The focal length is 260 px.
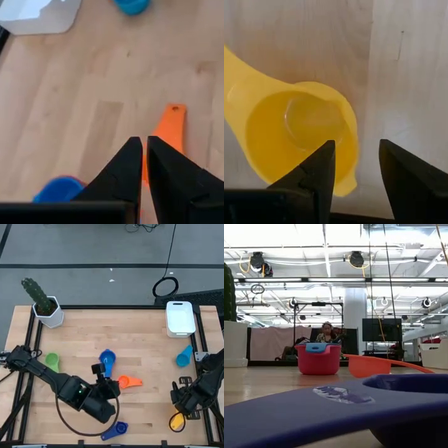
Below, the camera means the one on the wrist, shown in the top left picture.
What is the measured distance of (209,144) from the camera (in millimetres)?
342

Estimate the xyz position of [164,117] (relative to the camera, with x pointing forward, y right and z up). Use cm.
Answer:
(37.0, 7.7, -0.7)

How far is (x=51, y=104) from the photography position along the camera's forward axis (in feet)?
1.598

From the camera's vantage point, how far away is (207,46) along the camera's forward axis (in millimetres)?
401

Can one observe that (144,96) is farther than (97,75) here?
No

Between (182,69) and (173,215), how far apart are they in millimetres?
360

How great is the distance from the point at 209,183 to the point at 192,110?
0.320 m

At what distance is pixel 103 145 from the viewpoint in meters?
0.408

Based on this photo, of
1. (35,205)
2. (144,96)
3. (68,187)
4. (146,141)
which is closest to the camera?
(35,205)

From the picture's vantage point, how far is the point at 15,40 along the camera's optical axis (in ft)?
2.010

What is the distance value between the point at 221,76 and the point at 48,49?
35.6 centimetres

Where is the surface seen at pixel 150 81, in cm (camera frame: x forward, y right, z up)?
(41.9, 6.3, 5.0)

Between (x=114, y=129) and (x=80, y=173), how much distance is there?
87 millimetres

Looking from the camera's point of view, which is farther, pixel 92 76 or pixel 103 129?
pixel 92 76

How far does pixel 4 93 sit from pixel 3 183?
193mm

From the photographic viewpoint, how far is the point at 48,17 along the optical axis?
0.511m

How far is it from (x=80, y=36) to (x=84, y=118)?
0.188m

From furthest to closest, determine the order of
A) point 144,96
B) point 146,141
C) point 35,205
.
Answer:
point 144,96 → point 146,141 → point 35,205

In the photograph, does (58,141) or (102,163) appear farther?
(58,141)

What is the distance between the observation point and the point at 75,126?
0.444 meters

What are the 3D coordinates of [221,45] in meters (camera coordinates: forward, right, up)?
(0.391, 0.172, 0.104)

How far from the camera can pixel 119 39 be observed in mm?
481

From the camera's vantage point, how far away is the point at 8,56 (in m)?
0.599
